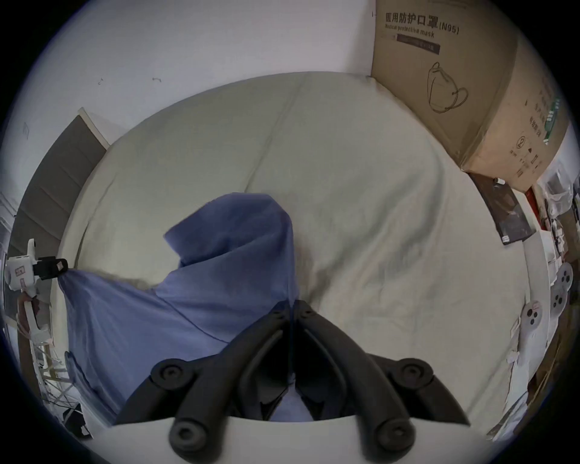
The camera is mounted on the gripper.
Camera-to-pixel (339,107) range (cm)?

29.9

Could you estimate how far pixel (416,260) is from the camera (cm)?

15.4

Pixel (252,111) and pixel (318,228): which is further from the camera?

pixel (252,111)

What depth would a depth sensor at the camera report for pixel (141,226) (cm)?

21.2

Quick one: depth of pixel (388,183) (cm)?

20.0

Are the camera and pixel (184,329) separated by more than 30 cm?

no

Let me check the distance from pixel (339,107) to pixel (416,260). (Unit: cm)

33.6

